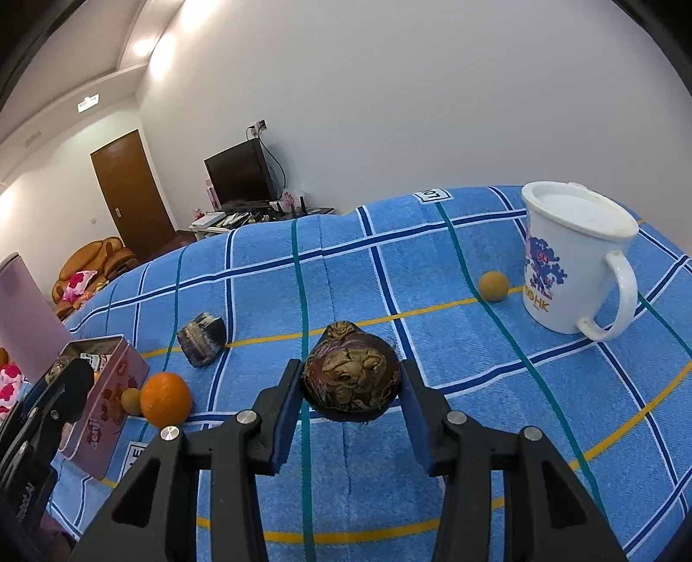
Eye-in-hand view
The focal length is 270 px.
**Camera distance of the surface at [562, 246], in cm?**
12.5 cm

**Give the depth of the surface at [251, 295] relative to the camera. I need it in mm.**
253 mm

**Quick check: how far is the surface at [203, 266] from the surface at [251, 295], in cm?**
8.2 cm

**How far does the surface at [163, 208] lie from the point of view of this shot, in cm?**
329.4 cm

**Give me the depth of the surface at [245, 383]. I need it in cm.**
18.7 cm

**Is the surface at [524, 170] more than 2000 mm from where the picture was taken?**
No

